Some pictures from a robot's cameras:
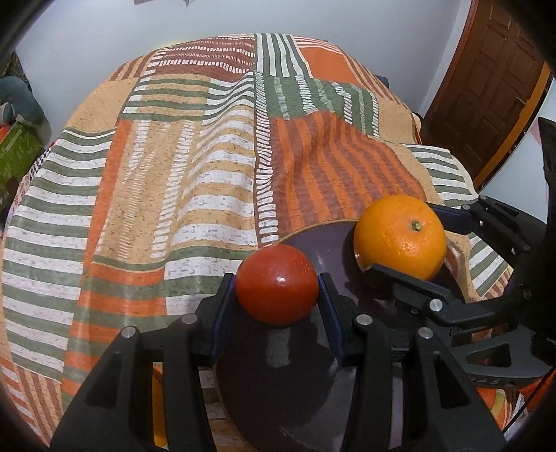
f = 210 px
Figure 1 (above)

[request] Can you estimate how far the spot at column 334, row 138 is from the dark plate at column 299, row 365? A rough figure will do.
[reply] Around 24 cm, point to point.
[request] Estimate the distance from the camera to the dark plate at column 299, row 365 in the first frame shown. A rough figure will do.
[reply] 11 cm or so.
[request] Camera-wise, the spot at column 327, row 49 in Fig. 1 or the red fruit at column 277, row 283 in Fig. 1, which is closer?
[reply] Looks like the red fruit at column 277, row 283 in Fig. 1.
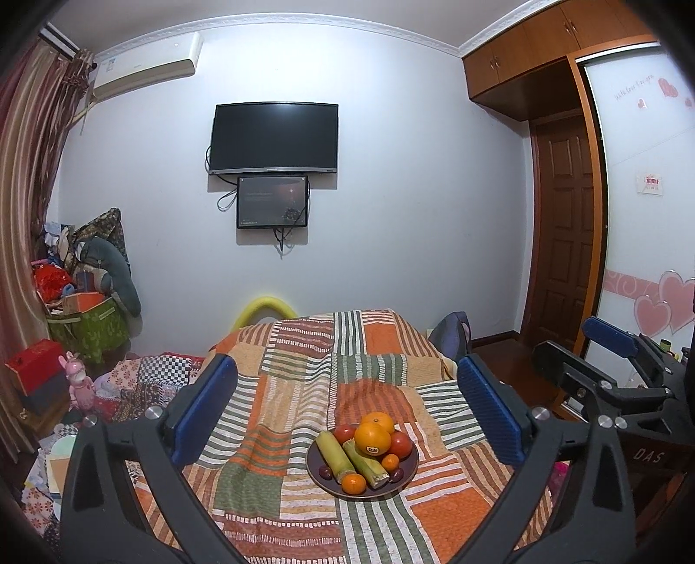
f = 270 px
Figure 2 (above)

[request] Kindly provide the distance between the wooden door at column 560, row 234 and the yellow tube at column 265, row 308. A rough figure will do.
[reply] About 221 cm, straight-line.
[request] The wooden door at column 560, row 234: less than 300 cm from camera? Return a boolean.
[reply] true
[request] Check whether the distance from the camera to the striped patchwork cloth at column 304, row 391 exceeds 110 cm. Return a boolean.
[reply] false
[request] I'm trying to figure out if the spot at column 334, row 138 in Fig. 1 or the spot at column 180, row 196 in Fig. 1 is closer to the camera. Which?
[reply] The spot at column 180, row 196 in Fig. 1, it seems.
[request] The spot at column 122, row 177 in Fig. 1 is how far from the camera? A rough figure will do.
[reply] It's about 18 cm away.
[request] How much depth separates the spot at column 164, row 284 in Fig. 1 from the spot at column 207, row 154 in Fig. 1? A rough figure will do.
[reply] Around 5 cm deeper.
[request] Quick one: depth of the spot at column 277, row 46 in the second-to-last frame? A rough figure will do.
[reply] The camera is 35 cm from the spot at column 277, row 46 in the second-to-last frame.
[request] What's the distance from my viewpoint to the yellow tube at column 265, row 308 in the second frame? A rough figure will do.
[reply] Depth: 151 cm.
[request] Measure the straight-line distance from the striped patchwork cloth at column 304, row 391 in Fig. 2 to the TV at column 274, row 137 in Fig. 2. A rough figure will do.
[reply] 128 cm
